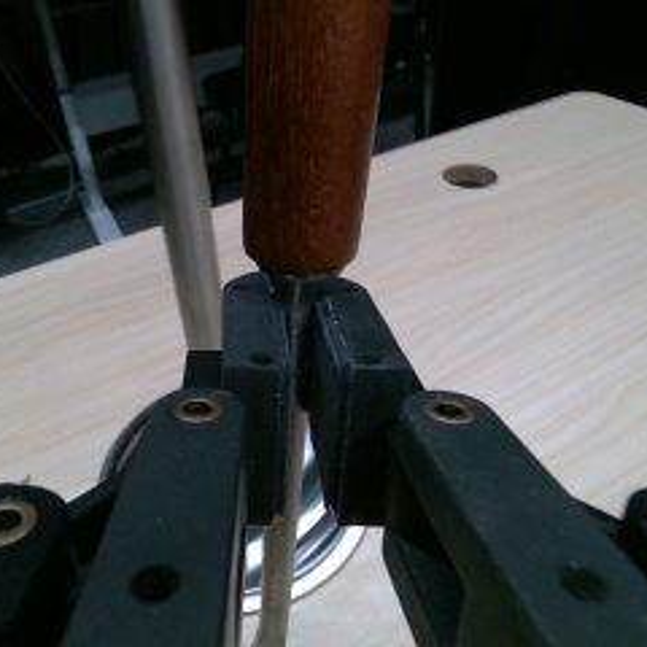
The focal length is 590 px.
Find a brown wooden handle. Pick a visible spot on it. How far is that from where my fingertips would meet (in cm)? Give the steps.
Where the fingertips would meet: pixel (303, 334), depth ≈ 11.2 cm
Brown wooden handle: pixel (316, 39), depth ≈ 8.3 cm
Ahead = object depth − fingertip depth = 8.3 − 11.2 = -2.9 cm
Right of the fingertips ≈ -0.1 cm
Down from the fingertips ≈ -4.2 cm
Straight-line distance = √(ahead² + right² + down²) = √((-2.9)² + (-0.1)² + (-4.2)²) = 5.1 cm
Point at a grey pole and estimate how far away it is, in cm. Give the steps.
Position in the image: (181, 238)
Edge pixels: (156, 178), (206, 169)
Size in the image = √((206 − 156)² + (178 − 169)²) = 51 px
Physical size ≈ 1.7 cm
Depth = focal length × physical size ÷ size in the image = 590 × 1.7 ÷ 51 = 19.7 cm
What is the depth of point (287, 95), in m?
0.087
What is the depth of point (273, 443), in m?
0.084
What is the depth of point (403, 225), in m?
0.496
